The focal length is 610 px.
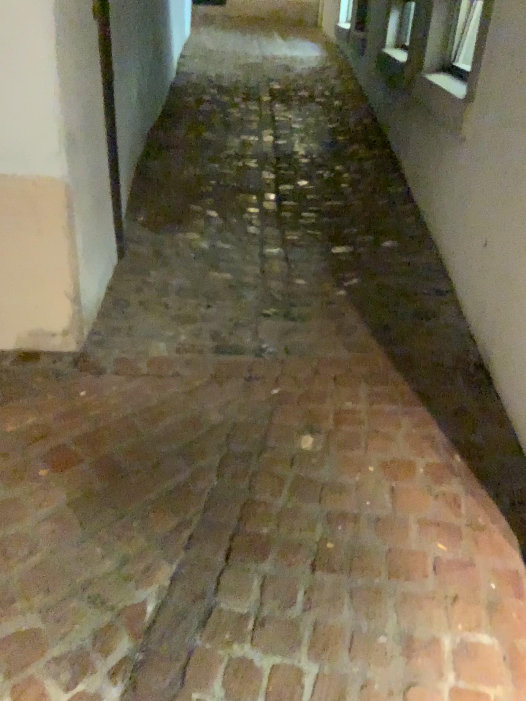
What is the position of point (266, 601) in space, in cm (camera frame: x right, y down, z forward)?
(1, 55, 135)

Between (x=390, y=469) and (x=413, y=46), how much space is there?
293 cm

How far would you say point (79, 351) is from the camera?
6.74 ft

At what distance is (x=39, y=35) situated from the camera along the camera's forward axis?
1.60 meters

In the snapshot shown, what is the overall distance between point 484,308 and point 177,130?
298 centimetres

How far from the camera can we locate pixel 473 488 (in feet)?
5.40

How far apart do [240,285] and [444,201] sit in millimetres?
996

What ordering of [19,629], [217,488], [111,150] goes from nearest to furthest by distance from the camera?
1. [19,629]
2. [217,488]
3. [111,150]

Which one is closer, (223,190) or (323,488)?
(323,488)

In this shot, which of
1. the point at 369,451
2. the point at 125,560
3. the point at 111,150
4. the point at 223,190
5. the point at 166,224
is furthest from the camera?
the point at 223,190

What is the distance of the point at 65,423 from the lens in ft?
5.76

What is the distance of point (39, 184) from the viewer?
5.78 feet

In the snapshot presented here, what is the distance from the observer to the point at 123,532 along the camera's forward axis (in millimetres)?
1486

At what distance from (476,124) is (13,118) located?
5.41 feet

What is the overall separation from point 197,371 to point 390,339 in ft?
2.38

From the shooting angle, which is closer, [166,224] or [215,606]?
[215,606]

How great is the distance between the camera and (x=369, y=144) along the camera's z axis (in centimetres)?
429

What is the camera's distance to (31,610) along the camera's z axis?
1.30 metres

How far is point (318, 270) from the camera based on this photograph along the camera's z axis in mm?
2701

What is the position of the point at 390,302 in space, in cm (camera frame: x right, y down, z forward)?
(51, -19, 248)

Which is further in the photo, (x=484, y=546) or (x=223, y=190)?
(x=223, y=190)

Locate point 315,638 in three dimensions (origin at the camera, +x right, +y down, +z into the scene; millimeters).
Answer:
(109, 599, 1282)

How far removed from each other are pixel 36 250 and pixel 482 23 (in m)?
1.88
